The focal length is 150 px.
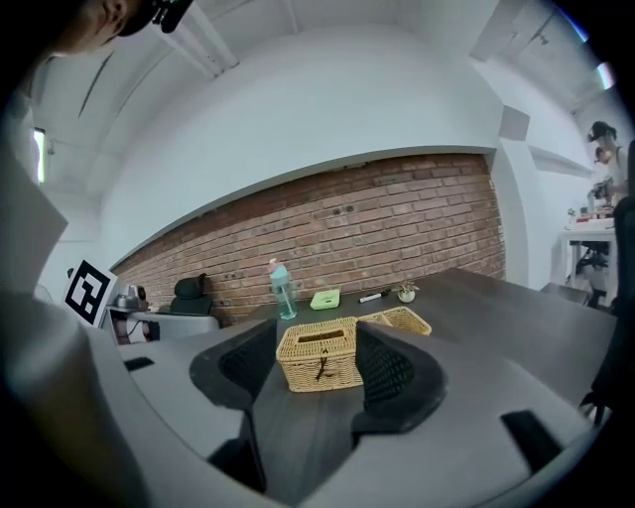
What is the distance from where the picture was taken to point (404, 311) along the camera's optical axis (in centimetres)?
33.2

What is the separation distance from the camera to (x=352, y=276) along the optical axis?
0.789 metres

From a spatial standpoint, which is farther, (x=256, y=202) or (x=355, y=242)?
(x=256, y=202)

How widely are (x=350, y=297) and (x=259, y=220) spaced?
0.673m

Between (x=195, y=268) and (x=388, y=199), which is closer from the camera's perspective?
(x=388, y=199)

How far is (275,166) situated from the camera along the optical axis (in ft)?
2.254

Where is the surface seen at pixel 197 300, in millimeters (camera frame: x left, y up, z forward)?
(759, -331, 788)

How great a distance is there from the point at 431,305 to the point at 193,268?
145.8 cm

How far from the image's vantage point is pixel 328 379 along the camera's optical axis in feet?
0.774

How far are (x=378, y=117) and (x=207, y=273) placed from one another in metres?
1.447

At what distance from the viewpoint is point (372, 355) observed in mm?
71

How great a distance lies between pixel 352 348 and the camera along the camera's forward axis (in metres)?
0.237

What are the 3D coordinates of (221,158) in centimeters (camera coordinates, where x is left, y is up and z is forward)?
(56.8, 54.4, 73.3)

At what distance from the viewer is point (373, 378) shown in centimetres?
6.6

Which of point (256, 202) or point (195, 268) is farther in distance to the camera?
point (195, 268)

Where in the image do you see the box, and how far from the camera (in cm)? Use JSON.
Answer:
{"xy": [320, 356], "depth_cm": 23.3}

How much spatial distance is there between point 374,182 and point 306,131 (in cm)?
45.0

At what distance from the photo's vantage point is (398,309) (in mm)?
345
